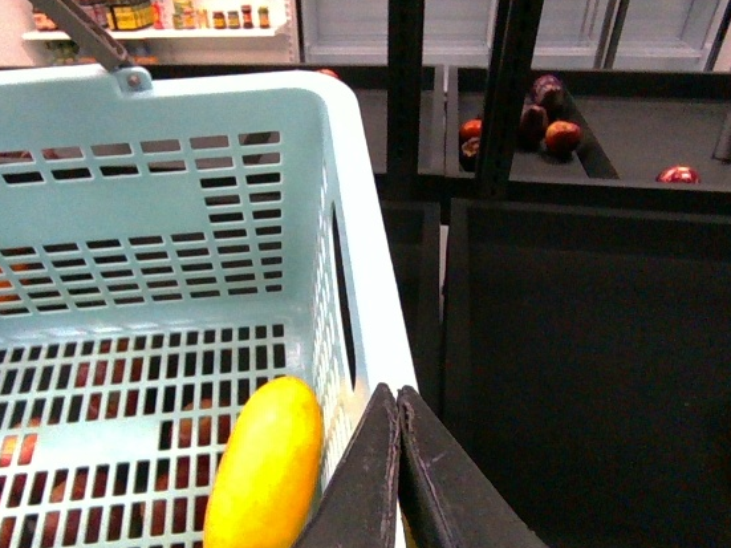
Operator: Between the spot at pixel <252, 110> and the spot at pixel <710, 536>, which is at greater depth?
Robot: The spot at pixel <710, 536>
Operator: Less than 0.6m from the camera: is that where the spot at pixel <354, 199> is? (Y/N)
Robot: Y
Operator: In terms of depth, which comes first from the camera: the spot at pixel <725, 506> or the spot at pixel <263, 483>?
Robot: The spot at pixel <263, 483>
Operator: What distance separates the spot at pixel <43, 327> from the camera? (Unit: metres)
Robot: ~0.403m
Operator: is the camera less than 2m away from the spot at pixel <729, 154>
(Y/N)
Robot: Y
